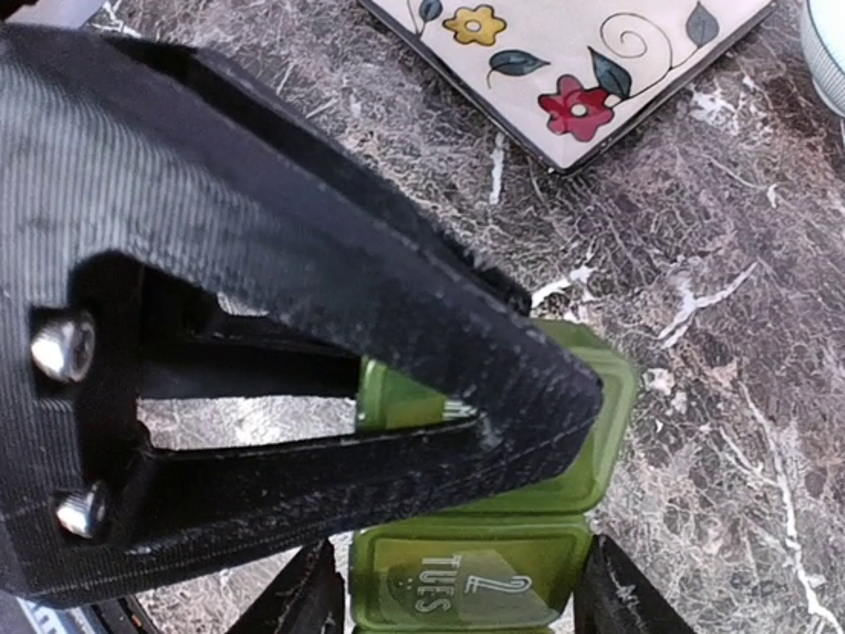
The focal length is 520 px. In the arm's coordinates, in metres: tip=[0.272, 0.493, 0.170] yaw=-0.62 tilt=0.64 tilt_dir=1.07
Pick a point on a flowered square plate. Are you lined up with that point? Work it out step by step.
Flowered square plate: at (567, 49)
Spot straight below the gripper: (458, 561)
Error right in the picture ≈ 0.049 m
Error up in the picture ≈ 0.219 m
Picture right, in the arm's axes = (cos(yaw), sin(yaw)) = (cos(-0.62), sin(-0.62)) = (0.814, -0.581)
Picture up, in the arm's axes = (-sin(yaw), cos(yaw)) = (0.581, 0.814)
Move = error right × picture right + error up × picture up = 0.049 × (0.814, -0.581) + 0.219 × (0.581, 0.814) = (0.167, 0.150) m
Target = tip + move = (0.272, 0.493) + (0.167, 0.150) = (0.439, 0.643) m
Length of the move = √(0.167² + 0.150²) = 0.224 m
Lined up (within 0.02 m)? 0.224 ≥ 0.02, so no
